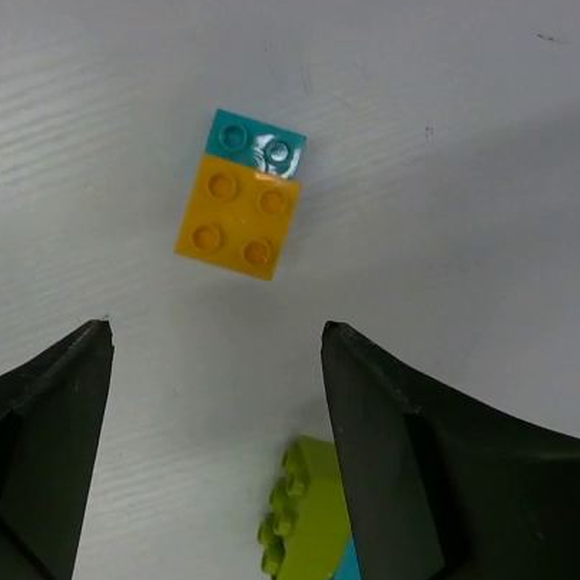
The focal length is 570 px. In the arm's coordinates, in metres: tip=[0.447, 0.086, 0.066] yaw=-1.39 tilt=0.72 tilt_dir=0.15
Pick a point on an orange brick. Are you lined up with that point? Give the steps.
Orange brick: pixel (237, 218)
Where the gripper would land if lowered vertically: (212, 287)
Offset right in the image ~ 0.007 m
Offset up in the image ~ 0.028 m
Image right, in the arm's axes = (cos(yaw), sin(yaw)) = (cos(-1.39), sin(-1.39)) = (0.180, -0.984)
Image up, in the arm's axes = (-sin(yaw), cos(yaw)) = (0.984, 0.180)
Move = offset right * image right + offset up * image up = 0.007 * (0.180, -0.984) + 0.028 * (0.984, 0.180) = (0.029, -0.002) m
New position = tip + move = (0.447, 0.086) + (0.029, -0.002) = (0.476, 0.084) m
Length of the move = sqrt(0.029**2 + (-0.002)**2) = 0.029 m
Lined up (within 0.02 m)? 0.029 >= 0.02, so no
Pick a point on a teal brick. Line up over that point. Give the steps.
Teal brick: pixel (255, 143)
Where the gripper would land if lowered vertically: (212, 287)
Offset right in the image ~ 0.013 m
Offset up in the image ~ 0.051 m
Image right, in the arm's axes = (cos(yaw), sin(yaw)) = (cos(-1.39), sin(-1.39)) = (0.180, -0.984)
Image up, in the arm's axes = (-sin(yaw), cos(yaw)) = (0.984, 0.180)
Move = offset right * image right + offset up * image up = 0.013 * (0.180, -0.984) + 0.051 * (0.984, 0.180) = (0.053, -0.004) m
New position = tip + move = (0.447, 0.086) + (0.053, -0.004) = (0.500, 0.082) m
Length of the move = sqrt(0.053**2 + (-0.004)**2) = 0.053 m
Lined up before moving (within 0.02 m)? 0.053 >= 0.02, so no
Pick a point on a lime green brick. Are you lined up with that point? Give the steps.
Lime green brick: pixel (312, 517)
Where the gripper would land if lowered vertically: (212, 287)
Offset right in the image ~ 0.033 m
Offset up in the image ~ -0.075 m
Image right, in the arm's axes = (cos(yaw), sin(yaw)) = (cos(-1.39), sin(-1.39)) = (0.180, -0.984)
Image up, in the arm's axes = (-sin(yaw), cos(yaw)) = (0.984, 0.180)
Move = offset right * image right + offset up * image up = 0.033 * (0.180, -0.984) + (-0.075) * (0.984, 0.180) = (-0.068, -0.046) m
New position = tip + move = (0.447, 0.086) + (-0.068, -0.046) = (0.379, 0.040) m
Length of the move = sqrt((-0.068)**2 + (-0.046)**2) = 0.082 m
Lined up (within 0.02 m)? 0.082 >= 0.02, so no
